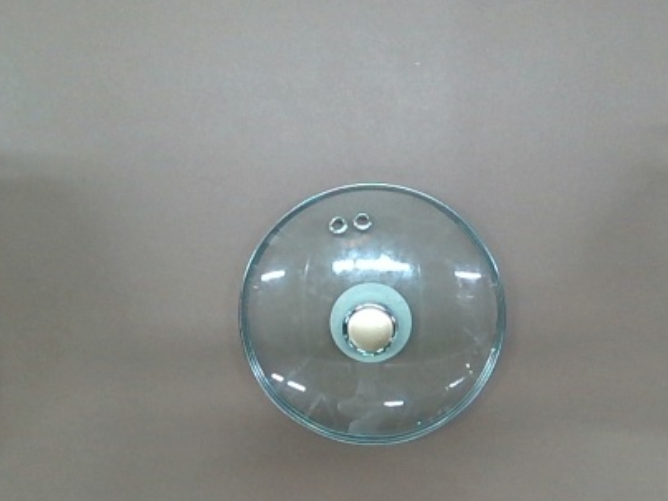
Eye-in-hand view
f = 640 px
point (625, 73) observed depth (cm): 54.8
depth to point (582, 58) (cm): 55.0
point (273, 90) camera depth (cm): 56.7
camera-to-point (490, 498) distance (cm): 58.5
point (625, 73) to point (273, 90) straight line (cm): 30.1
range to point (399, 73) (cm): 55.9
